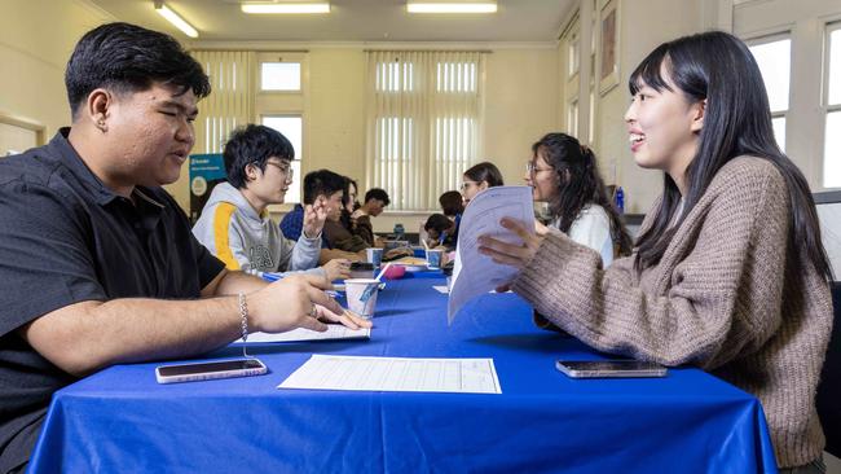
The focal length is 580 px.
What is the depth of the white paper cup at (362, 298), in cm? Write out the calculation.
Edge pixels: (363, 278), (363, 318)
Actual size across the view: about 9.0 cm
Apparent size = 318 - 278 = 40 px
Distance from the camera = focal length * actual size / apparent size = 580 * 9.0 / 40 = 130.5 cm
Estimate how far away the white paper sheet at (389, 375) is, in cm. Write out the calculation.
Edge pixels: (290, 373), (498, 377)
Actual size across the view: about 29.8 cm
Apparent size = sqrt((498 - 290)^2 + (377 - 373)^2) = 208 px
Distance from the camera = focal length * actual size / apparent size = 580 * 29.8 / 208 = 83.1 cm
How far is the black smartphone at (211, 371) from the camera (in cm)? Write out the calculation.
Edge pixels: (155, 375), (266, 365)
Actual size across the view: about 15.7 cm
Apparent size = sqrt((266 - 155)^2 + (375 - 365)^2) = 111 px
Distance from the camera = focal length * actual size / apparent size = 580 * 15.7 / 111 = 82.0 cm
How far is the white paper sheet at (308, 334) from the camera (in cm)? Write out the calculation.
Edge pixels: (246, 336), (371, 329)
Actual size across the view: about 23.7 cm
Apparent size = sqrt((371 - 246)^2 + (336 - 329)^2) = 125 px
Distance from the camera = focal length * actual size / apparent size = 580 * 23.7 / 125 = 110.0 cm
